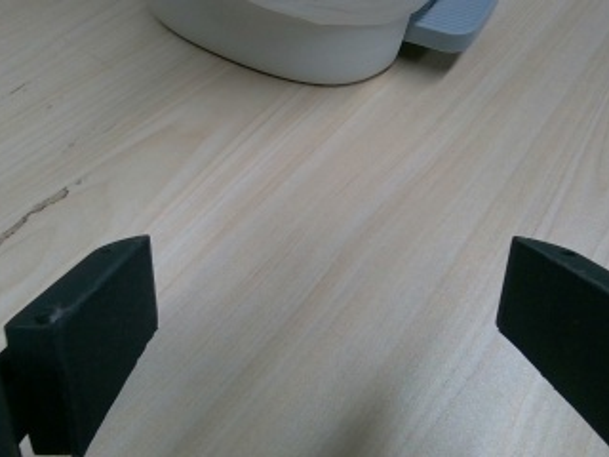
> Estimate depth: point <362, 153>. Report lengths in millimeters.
205 mm.
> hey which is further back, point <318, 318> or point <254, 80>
Point <254, 80>.
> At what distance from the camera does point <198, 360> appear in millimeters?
152 mm.
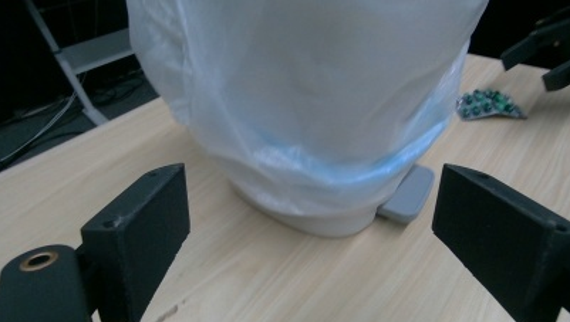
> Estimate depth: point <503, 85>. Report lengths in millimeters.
454 mm.
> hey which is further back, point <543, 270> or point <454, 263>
Point <454, 263>.
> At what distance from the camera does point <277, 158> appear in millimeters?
208 mm.
